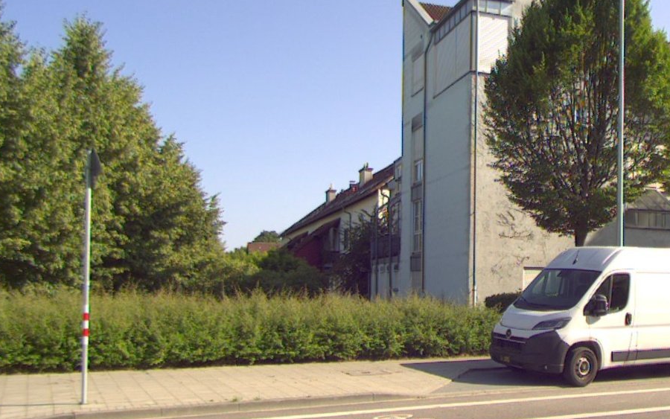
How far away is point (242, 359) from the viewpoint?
1433 centimetres

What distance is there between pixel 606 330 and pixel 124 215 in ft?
59.1

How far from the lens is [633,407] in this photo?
345 inches

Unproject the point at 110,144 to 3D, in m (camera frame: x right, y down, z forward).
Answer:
(-7.18, -1.95, 25.74)

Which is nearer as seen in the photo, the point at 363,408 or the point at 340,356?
the point at 363,408

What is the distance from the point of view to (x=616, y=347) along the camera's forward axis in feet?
41.5

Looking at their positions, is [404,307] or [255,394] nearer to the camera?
[255,394]

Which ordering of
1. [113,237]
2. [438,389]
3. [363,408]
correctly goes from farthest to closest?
[113,237], [438,389], [363,408]

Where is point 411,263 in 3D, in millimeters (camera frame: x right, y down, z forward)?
(3137, 2107, 29690)

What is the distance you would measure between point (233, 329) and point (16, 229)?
21.3 ft

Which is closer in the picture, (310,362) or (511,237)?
(310,362)

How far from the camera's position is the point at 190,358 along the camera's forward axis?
1400 centimetres

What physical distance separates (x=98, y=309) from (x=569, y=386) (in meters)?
8.34

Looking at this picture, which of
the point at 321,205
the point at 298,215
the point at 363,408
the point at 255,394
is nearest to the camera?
the point at 363,408

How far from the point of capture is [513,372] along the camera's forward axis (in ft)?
42.3

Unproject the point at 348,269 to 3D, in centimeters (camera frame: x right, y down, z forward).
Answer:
(82, 316, 3984)

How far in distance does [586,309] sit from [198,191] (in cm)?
4326

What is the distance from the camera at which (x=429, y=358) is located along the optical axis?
14.6m

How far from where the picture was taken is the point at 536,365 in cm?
1220

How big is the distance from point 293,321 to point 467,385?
439cm

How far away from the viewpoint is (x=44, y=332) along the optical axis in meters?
13.1

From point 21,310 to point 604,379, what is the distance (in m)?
10.2

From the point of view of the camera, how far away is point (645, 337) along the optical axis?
506 inches
